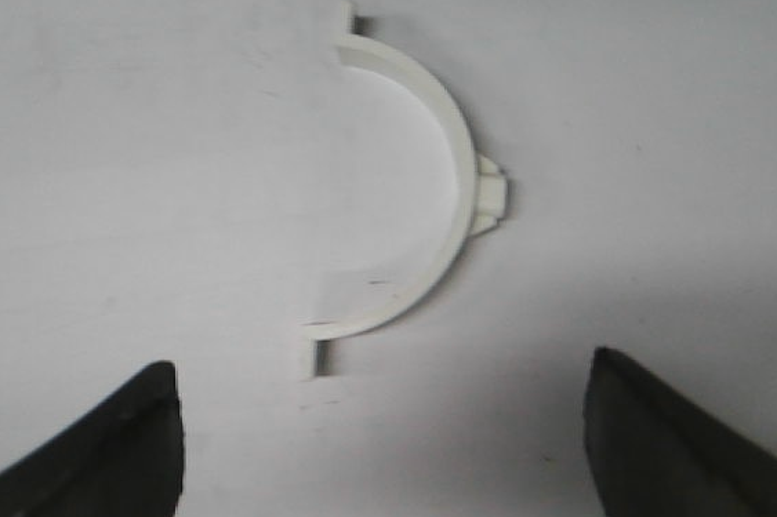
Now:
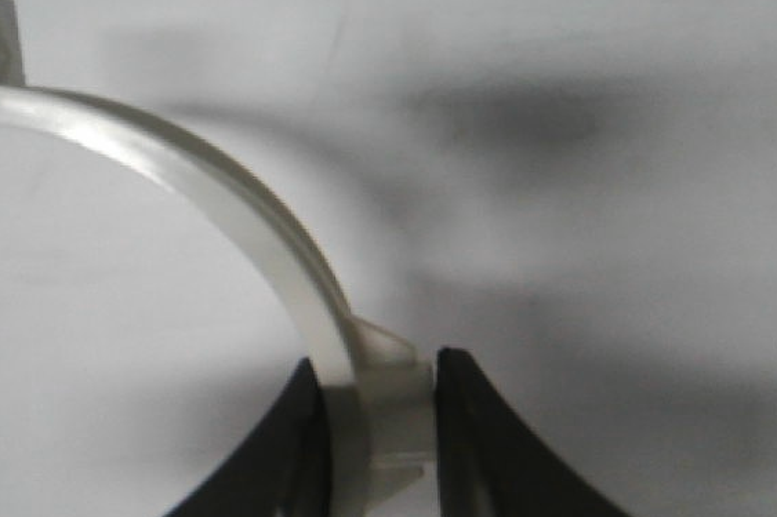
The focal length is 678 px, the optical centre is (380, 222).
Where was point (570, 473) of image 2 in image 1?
on the gripper
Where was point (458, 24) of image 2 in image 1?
[62, 33]
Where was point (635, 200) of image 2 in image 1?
[150, 125]
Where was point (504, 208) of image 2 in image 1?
[78, 129]
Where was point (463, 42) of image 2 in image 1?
[63, 42]
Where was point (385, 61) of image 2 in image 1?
[22, 51]
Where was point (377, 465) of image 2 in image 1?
moved
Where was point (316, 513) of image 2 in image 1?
on the gripper
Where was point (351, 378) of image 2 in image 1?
moved
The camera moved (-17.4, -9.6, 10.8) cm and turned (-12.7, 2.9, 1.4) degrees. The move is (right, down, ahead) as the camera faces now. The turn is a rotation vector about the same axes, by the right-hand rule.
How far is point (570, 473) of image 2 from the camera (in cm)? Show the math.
In image 1: it moves with the camera, so can't triangulate
Depth ~ 7.7 cm
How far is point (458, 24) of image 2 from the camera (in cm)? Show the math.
In image 1: (62, 33)
Lens distortion: small
Without the rotation = (62, 33) rotated by (12.7, -2.9, -1.4) degrees = (-21, -141)
Parallax in x = -21 - 458 = -479 px
Pixels from centre = -21 - 380 = -401 px
Depth = (focal length * move right - pixels from centre * move ahead) / parallax = (678 * (-17.4) - (-401) * 10.8) / (-479) = (-11797.2 - (-4330.8)) / (-479) = -7466.4 / (-479) = 15.6 cm
